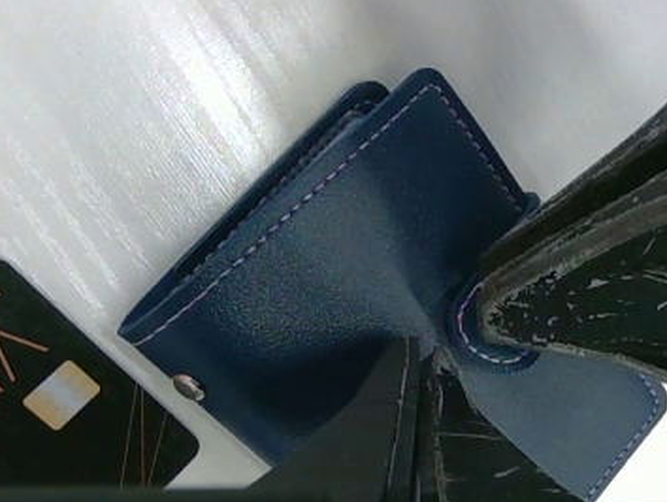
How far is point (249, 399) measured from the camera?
0.142 m

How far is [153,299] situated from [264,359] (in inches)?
0.94

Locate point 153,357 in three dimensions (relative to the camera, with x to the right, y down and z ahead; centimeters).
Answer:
(-3.2, 1.9, 13.7)

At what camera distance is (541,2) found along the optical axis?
17.4 centimetres

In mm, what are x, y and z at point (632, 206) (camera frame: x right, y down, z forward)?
(47, -7, 112)

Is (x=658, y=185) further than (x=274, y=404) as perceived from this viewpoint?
No

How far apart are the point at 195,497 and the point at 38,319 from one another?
11.3cm

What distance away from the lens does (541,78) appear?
0.575ft

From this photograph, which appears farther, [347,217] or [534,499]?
[347,217]

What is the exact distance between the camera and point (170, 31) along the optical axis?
143mm

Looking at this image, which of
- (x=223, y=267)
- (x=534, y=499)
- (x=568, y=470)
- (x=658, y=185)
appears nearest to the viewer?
(x=534, y=499)

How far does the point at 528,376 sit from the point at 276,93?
0.082 meters

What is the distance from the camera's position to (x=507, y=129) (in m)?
0.173

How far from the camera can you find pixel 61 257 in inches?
5.46

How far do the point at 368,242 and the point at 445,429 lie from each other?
0.190 feet

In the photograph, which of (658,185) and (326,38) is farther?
(326,38)

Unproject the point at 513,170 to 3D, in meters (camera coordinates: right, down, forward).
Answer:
(0.043, -0.019, 0.174)

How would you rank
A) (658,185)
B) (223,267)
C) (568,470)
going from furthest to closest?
(568,470) > (223,267) > (658,185)

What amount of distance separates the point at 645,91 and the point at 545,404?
0.088 metres

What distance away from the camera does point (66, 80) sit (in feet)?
0.451

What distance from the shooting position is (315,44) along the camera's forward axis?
6.05 inches

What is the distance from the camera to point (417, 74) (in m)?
0.149

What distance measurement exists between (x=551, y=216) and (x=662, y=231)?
0.078 feet
